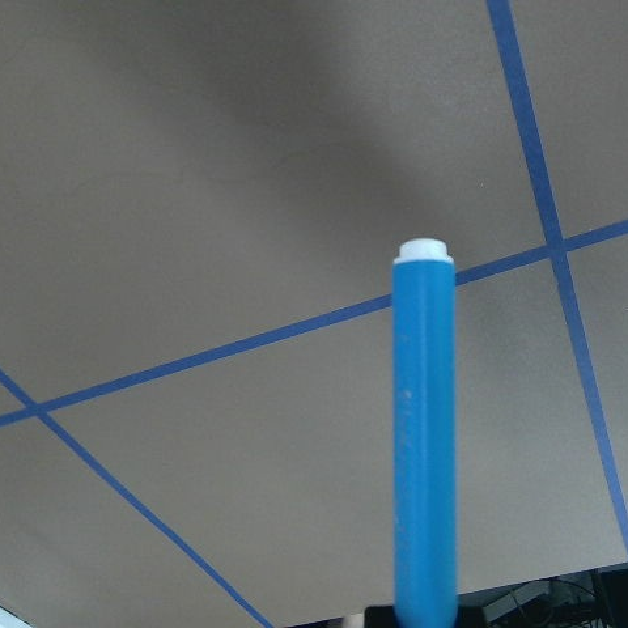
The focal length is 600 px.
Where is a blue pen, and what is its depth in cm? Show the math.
Pixel: (421, 271)
Endpoints: (394, 433), (454, 432)
Span in pixels = √((454 − 394)² + (433 − 432)²) = 60 px
Real span ≈ 1.3 cm
Distance from the camera = focal length × real span ÷ span in pixels = 600 × 1.3 ÷ 60 = 13.0 cm
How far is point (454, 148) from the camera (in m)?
0.33
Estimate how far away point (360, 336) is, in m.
0.42
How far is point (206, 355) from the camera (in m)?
0.43
